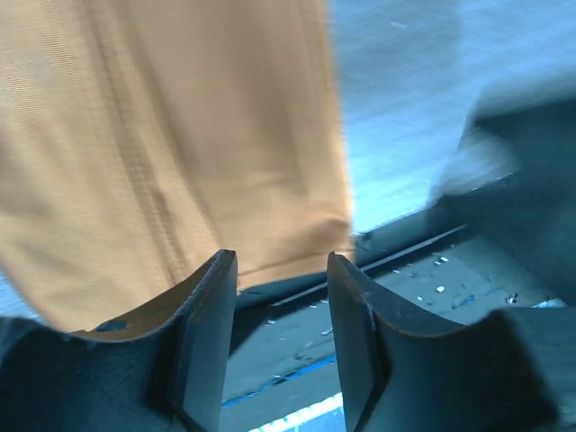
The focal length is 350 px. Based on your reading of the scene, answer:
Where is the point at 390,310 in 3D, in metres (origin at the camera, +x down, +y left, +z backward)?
(0.022, -0.024, -0.084)

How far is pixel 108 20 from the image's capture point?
0.133 m

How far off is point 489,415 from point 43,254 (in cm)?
19.3

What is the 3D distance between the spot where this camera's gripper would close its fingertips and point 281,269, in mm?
60

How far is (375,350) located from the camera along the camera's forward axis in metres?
0.075

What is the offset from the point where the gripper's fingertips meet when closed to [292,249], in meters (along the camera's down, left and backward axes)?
(0.000, -0.006, -0.054)

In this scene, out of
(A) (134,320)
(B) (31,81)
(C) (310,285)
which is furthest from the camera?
(C) (310,285)

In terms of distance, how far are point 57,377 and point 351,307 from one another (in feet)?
0.249

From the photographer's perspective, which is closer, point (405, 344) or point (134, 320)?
point (405, 344)

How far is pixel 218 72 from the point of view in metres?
0.152

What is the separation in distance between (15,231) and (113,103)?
78 mm

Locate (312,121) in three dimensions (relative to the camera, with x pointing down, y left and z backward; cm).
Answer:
(-4.7, -1.2, -17.4)

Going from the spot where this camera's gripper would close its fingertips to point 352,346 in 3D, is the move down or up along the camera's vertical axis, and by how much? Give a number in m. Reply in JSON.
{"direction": "down", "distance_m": 0.018}

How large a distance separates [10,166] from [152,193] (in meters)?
0.058

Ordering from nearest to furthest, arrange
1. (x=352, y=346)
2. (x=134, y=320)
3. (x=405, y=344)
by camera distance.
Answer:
1. (x=405, y=344)
2. (x=134, y=320)
3. (x=352, y=346)

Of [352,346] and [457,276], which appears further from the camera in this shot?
[457,276]

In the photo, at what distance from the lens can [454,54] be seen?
0.177 metres

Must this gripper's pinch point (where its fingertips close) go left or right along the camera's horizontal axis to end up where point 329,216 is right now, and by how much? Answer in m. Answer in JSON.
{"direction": "right", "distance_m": 0.027}

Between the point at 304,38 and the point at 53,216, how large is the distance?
0.461 ft

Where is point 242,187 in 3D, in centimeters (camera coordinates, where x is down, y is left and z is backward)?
(-1.5, 2.3, -17.7)

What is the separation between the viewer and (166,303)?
0.090 m

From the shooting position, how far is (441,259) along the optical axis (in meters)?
0.249

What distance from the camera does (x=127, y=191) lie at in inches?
6.45

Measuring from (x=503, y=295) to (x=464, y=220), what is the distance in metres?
0.086

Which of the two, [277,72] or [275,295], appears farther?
[275,295]

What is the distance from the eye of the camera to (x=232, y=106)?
160 mm

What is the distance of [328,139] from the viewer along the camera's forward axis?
0.181m
